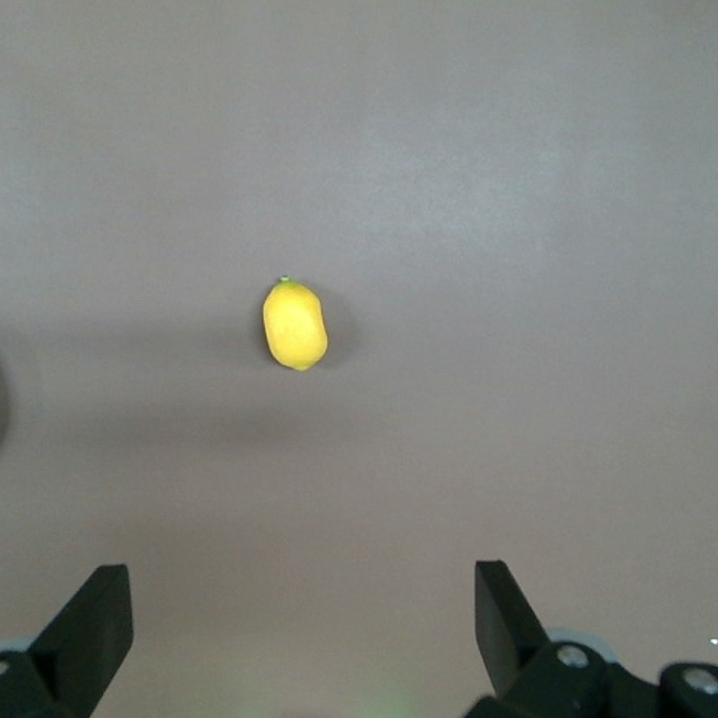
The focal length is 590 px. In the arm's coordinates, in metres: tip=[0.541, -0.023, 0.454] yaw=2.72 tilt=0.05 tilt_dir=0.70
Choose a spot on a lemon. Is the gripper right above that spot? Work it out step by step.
Lemon: pixel (297, 338)
Spot straight below the gripper: (338, 342)
Gap right in the image ~ -0.038 m
Gap up in the image ~ 0.013 m
Image right, in the arm's axes = (cos(yaw), sin(yaw)) = (cos(2.72), sin(2.72)) = (-0.912, 0.409)
Image up, in the arm's axes = (-sin(yaw), cos(yaw)) = (-0.409, -0.912)
Move = gap right * image right + gap up * image up = -0.038 * (-0.912, 0.409) + 0.013 * (-0.409, -0.912) = (0.029, -0.027) m
Target = tip + move = (0.541, -0.023) + (0.029, -0.027) = (0.570, -0.050) m
Length of the move = sqrt(0.029**2 + (-0.027)**2) = 0.040 m
Lined up (within 0.02 m)? 0.040 >= 0.02, so no
